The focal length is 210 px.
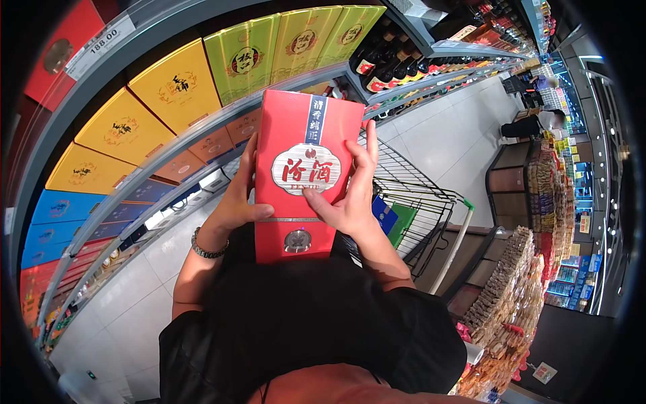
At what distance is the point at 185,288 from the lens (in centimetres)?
29.9

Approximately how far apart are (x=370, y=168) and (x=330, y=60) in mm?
426

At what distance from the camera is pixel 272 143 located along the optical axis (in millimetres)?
245

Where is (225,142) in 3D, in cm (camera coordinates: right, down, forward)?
(-34.1, -22.7, 67.3)

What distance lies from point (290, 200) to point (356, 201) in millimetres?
92

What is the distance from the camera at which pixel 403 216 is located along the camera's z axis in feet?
3.122

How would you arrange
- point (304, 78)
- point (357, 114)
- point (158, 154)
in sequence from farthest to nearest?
1. point (304, 78)
2. point (158, 154)
3. point (357, 114)

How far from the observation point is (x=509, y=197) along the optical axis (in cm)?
144.5

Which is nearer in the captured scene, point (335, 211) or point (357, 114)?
point (357, 114)

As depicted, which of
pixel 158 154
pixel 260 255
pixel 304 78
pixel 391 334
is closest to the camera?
pixel 391 334

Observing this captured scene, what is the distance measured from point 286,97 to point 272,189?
0.122m

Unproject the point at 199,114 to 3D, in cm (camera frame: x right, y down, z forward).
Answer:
(-28.3, -21.5, 39.4)

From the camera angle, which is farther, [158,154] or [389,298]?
[158,154]

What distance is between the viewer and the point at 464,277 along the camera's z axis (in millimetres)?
1098

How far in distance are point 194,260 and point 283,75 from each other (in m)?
0.475

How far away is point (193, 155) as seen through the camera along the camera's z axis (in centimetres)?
60.7

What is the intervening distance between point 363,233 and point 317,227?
7.3cm

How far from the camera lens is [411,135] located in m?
1.715

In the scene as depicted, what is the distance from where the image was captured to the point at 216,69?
290mm

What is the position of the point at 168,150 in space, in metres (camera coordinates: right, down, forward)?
(-0.398, -0.144, 0.425)

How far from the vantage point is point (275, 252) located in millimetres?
330

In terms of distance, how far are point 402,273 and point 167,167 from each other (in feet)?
2.354
